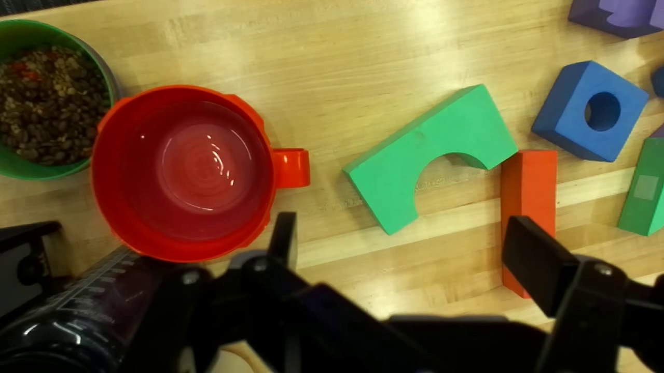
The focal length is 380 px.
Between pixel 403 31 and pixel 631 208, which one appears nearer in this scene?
pixel 403 31

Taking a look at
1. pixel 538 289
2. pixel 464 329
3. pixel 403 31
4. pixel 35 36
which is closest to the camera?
pixel 464 329

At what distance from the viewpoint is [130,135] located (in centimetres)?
30.9

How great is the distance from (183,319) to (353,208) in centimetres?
30.8

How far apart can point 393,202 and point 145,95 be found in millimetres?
226

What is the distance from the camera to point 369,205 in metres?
0.36

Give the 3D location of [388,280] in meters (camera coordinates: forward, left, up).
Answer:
(0.407, -0.060, -0.100)

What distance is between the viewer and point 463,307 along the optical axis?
1.384 ft

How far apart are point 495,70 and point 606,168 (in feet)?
0.56

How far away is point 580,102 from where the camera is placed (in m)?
0.36

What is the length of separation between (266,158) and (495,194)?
24.6 centimetres

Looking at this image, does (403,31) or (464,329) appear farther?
(403,31)

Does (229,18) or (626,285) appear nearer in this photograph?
(626,285)

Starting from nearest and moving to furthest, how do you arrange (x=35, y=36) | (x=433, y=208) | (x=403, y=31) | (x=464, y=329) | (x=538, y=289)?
(x=464, y=329) → (x=538, y=289) → (x=35, y=36) → (x=403, y=31) → (x=433, y=208)

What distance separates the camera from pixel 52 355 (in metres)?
0.20

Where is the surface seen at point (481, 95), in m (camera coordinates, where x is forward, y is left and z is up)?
(0.353, -0.138, 0.085)

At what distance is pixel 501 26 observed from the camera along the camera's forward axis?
38.3 cm

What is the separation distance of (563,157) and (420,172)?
0.17 metres

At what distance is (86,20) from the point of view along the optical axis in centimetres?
33.6

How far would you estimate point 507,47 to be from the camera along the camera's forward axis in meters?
0.39

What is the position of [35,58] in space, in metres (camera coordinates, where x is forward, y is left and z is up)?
(0.319, 0.249, 0.108)

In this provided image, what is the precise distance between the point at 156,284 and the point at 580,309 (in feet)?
0.95

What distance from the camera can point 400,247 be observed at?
0.40m
